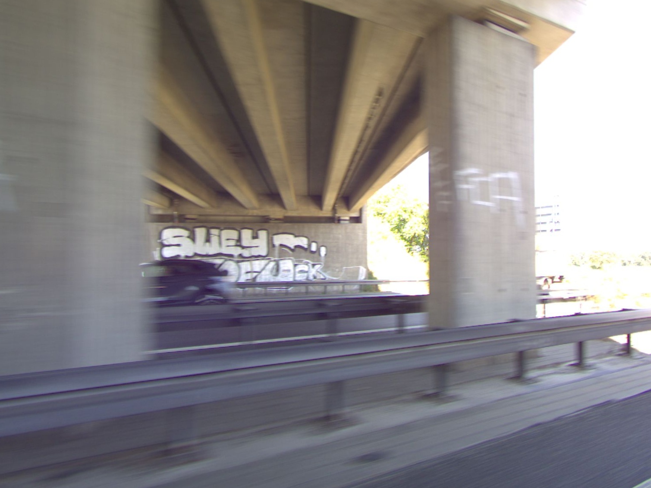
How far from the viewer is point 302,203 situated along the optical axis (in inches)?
1153

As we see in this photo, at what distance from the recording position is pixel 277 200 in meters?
28.2

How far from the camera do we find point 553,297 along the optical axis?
10049mm

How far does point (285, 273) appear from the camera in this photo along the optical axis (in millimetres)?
14003

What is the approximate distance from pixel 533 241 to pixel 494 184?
1139mm

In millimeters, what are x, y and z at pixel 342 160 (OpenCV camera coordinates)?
(662, -3115, 16556)

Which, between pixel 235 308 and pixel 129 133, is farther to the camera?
pixel 235 308

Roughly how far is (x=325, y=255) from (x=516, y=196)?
2372 cm

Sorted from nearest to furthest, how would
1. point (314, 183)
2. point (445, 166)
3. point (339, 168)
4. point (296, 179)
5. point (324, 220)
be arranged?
1. point (445, 166)
2. point (339, 168)
3. point (296, 179)
4. point (314, 183)
5. point (324, 220)

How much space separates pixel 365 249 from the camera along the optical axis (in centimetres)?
3172

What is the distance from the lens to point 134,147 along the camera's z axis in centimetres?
380

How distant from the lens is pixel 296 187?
89.0 ft

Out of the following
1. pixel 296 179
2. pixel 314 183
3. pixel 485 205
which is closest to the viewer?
pixel 485 205

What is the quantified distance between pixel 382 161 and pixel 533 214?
12353 mm

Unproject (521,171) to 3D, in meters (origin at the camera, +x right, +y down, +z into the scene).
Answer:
(2.85, -1.01, 6.25)

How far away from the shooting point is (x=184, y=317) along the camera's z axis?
5.19 m

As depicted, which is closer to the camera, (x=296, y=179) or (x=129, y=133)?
(x=129, y=133)

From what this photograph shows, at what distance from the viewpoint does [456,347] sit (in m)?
4.07

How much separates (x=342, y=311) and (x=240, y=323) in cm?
196

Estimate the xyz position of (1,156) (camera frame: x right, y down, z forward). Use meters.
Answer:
(-2.30, -0.60, 2.97)

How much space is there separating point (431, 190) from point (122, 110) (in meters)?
3.75

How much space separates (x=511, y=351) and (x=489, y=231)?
1.55m

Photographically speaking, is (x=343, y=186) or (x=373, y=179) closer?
(x=373, y=179)
